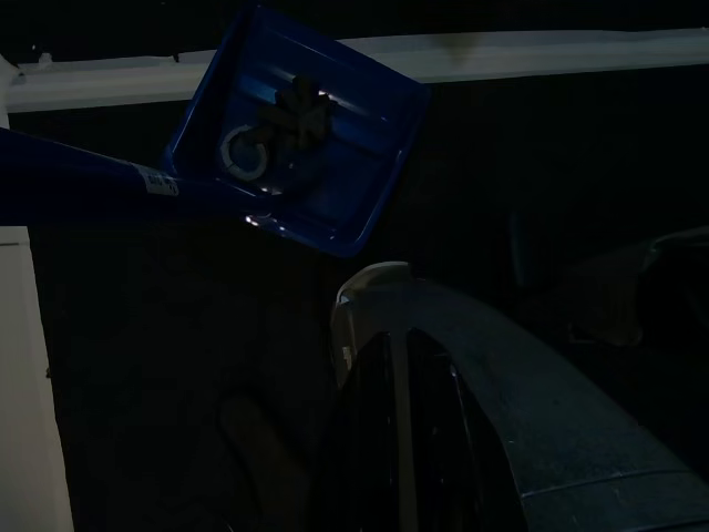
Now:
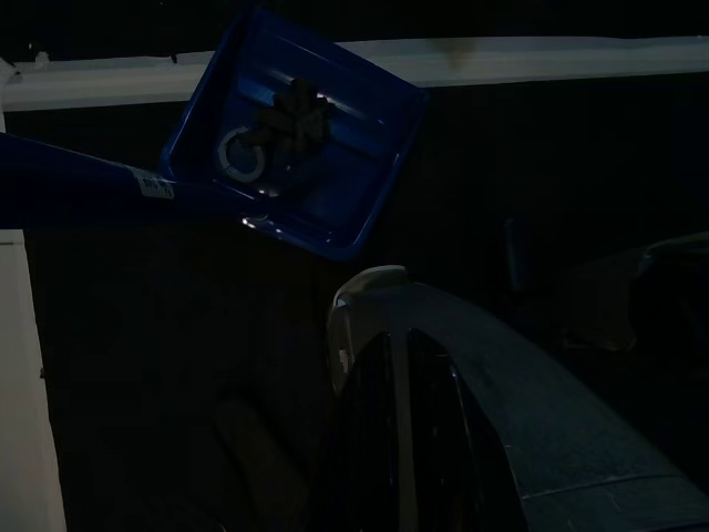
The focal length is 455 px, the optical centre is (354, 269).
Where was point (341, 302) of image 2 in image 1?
[344, 298]
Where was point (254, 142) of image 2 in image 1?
[256, 140]
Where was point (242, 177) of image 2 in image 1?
[244, 175]
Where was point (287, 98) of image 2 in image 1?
[289, 95]
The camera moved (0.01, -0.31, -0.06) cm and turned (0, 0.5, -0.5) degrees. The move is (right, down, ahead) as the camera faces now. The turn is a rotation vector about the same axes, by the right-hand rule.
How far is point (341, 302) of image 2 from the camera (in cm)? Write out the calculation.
Match in image 1: (344, 298)
Lens distortion: small
With the camera's turn undone = (344, 298) rotated by (0, -0.5, 0.5) degrees = (340, 298)
Shift in y = 298 - 302 = -4 px, too small to triangulate
Depth by eye ≈ 29.4 cm
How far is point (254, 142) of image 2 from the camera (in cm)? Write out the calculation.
Match in image 1: (256, 140)
Lens distortion: small
With the camera's turn undone = (256, 140) rotated by (0, -0.5, 0.5) degrees = (253, 139)
Shift in y = 139 - 142 = -3 px, too small to triangulate
Depth by eye ≈ 41.6 cm
